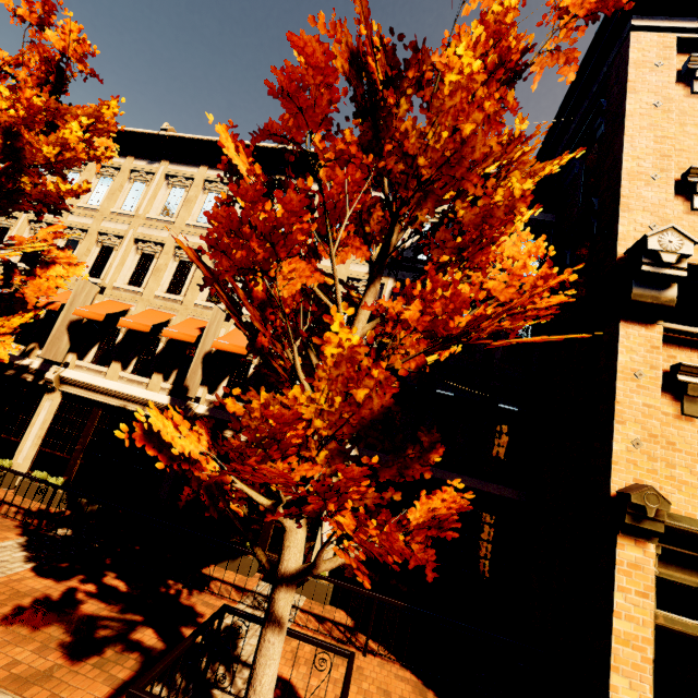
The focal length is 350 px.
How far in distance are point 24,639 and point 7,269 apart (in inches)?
284

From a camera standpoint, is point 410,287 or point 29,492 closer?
point 410,287

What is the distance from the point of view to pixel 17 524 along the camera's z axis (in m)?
8.38

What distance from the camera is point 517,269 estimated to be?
164 inches

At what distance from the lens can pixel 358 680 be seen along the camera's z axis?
6.05 metres

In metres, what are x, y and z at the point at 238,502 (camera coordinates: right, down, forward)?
(-1.37, 1.90, 4.33)

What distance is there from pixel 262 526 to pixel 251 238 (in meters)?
9.08

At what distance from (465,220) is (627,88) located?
6.57 m

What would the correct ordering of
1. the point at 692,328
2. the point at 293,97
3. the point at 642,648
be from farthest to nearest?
the point at 692,328, the point at 642,648, the point at 293,97

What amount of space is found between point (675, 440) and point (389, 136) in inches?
256

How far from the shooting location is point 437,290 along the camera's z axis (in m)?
3.78

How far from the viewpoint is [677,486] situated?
550cm

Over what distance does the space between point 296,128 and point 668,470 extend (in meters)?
7.28

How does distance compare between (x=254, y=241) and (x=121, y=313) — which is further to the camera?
(x=121, y=313)

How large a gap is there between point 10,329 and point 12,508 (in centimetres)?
472

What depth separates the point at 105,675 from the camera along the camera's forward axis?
475 centimetres

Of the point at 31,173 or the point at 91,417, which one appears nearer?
the point at 31,173

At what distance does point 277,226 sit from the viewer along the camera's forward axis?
3230 millimetres

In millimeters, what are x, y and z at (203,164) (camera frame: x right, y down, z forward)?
(-5743, -7291, 13766)

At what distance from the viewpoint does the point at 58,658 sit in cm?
483

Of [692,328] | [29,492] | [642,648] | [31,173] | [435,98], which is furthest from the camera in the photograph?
[29,492]

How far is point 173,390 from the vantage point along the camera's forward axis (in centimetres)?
1131

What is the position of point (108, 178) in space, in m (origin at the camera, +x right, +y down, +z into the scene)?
(-9.92, -7.04, 14.40)
